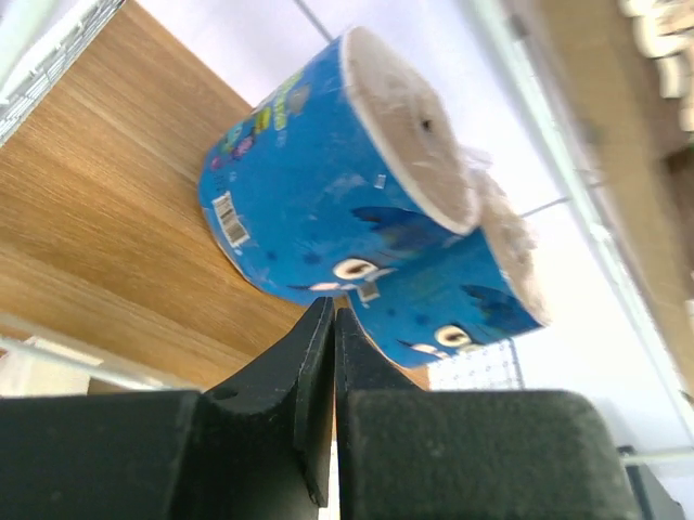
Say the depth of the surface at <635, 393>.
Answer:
64.6 cm.
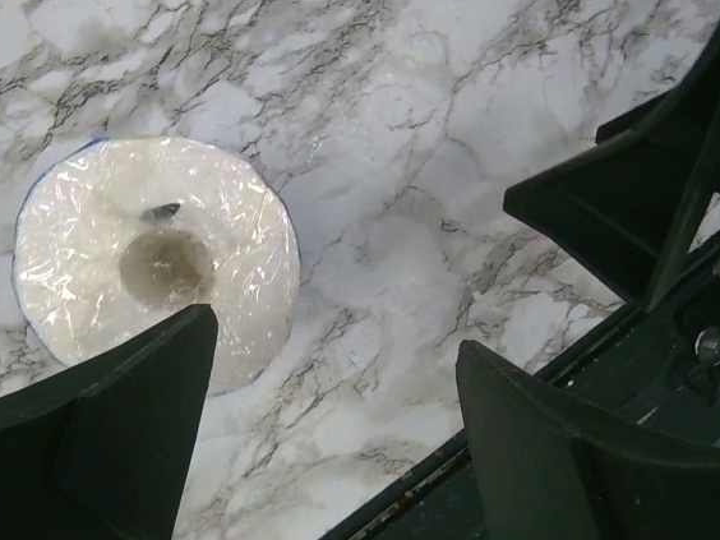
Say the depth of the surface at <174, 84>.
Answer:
29.2 cm.
